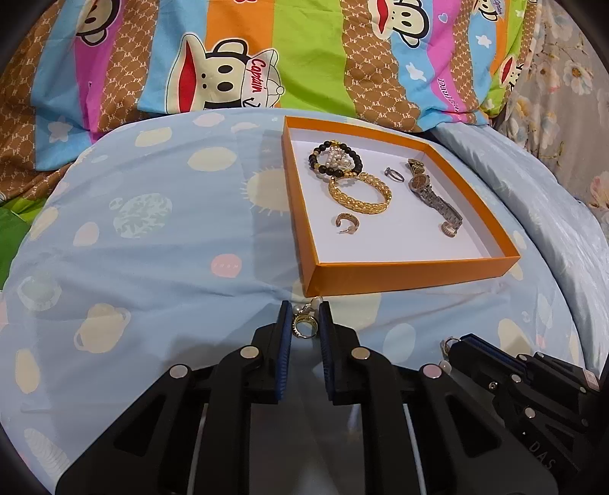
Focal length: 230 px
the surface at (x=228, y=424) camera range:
4.6 centimeters
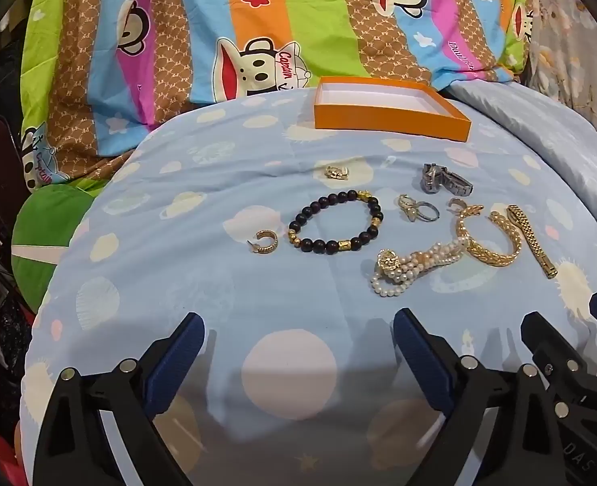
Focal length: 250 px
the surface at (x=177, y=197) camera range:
21.3 centimeters
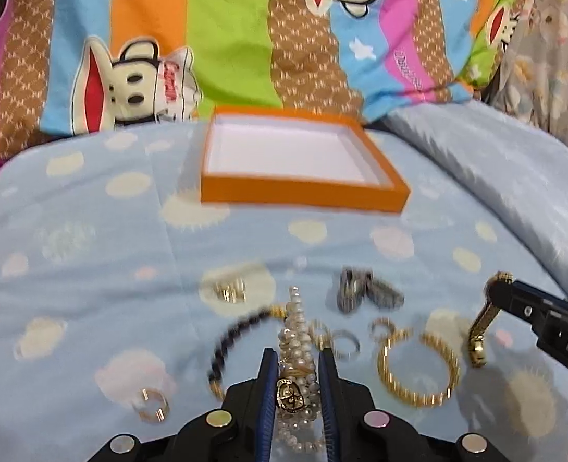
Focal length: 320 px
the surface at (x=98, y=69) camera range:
39.5 centimeters
